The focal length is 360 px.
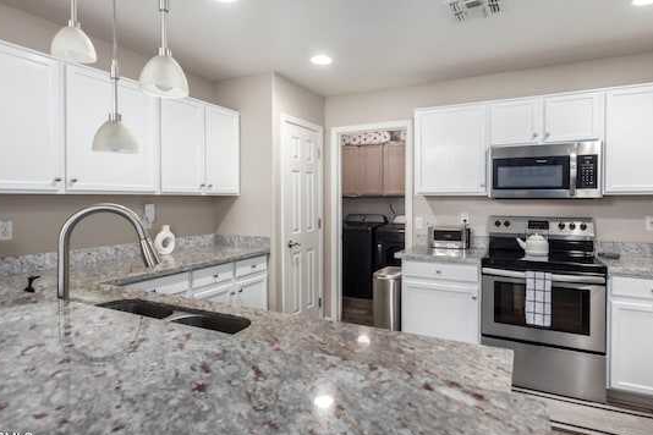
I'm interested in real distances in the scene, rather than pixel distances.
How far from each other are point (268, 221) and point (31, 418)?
2.82 metres

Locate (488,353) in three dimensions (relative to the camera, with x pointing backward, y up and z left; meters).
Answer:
(-1.08, -0.40, -0.48)

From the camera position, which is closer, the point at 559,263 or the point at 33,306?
the point at 33,306

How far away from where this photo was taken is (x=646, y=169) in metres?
2.52

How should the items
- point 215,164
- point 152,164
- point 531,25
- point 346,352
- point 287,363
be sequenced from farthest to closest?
1. point 215,164
2. point 152,164
3. point 531,25
4. point 346,352
5. point 287,363

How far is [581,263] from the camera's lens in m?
2.46

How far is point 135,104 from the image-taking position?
8.52 ft

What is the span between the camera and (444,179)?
3177 millimetres

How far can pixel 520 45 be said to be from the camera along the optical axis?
2.61 metres

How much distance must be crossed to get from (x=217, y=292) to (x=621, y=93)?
3335 millimetres

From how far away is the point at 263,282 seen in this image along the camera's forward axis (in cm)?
328

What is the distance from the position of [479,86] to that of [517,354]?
2313 mm

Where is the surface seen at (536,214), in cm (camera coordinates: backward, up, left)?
(-310, 3, -182)

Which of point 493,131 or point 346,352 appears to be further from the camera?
point 493,131

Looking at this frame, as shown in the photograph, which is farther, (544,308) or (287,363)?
(544,308)

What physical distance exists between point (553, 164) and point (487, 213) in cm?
72

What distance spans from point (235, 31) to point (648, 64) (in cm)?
315

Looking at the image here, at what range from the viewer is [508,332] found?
2648 mm

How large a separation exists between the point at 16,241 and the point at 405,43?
286cm

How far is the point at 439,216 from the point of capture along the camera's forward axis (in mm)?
3502

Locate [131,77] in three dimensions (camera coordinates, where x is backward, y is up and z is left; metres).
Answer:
(-2.85, 1.10, 1.52)

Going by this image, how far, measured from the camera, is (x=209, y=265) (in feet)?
9.00

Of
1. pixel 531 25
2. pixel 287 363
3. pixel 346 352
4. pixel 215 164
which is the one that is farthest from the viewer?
pixel 215 164
